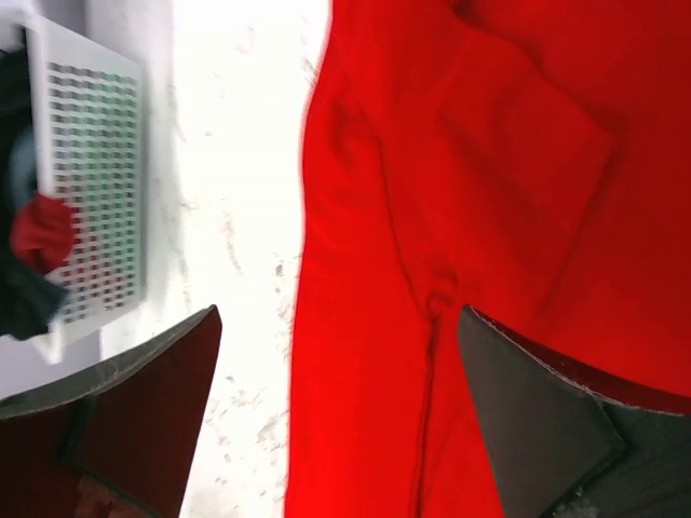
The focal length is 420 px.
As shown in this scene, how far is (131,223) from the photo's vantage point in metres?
0.459

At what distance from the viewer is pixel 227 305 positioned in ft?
1.279

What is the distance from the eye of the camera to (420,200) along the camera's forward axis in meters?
0.233

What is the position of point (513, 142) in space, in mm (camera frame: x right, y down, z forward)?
(80, -55, 197)

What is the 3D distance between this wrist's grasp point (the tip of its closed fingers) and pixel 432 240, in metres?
0.102

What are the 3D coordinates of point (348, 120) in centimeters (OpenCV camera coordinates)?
(0.3, -8.6, 25.9)

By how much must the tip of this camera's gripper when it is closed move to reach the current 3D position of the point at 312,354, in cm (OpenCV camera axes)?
(-2.1, 4.9, 16.2)

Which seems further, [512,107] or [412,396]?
[412,396]

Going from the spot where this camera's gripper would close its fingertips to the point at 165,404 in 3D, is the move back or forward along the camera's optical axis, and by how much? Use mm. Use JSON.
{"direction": "back", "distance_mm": 45}

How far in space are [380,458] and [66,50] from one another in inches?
16.11

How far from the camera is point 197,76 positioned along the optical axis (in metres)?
0.377

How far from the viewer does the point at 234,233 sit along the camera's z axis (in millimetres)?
367

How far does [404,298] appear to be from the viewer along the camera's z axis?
24.9cm

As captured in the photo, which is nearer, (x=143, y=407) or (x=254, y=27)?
(x=143, y=407)

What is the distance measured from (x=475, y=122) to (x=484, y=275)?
7.6 cm

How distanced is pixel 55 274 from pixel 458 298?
14.71 inches

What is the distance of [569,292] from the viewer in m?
0.189

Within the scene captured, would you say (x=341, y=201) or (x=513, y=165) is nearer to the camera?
(x=513, y=165)

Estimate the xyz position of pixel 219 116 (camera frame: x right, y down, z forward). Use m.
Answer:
(-0.107, -0.124, 0.362)

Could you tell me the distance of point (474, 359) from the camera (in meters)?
0.133

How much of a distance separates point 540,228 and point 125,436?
17.9 centimetres

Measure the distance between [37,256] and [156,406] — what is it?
34.9cm

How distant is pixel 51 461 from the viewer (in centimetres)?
6.4

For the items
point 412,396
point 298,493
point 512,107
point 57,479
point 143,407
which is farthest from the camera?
point 298,493

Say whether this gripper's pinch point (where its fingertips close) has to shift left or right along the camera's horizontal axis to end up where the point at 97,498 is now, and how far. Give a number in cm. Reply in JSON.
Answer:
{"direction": "left", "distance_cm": 4.3}

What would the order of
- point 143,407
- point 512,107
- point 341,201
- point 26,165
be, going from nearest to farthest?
point 143,407 < point 512,107 < point 341,201 < point 26,165

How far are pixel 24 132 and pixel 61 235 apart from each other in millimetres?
115
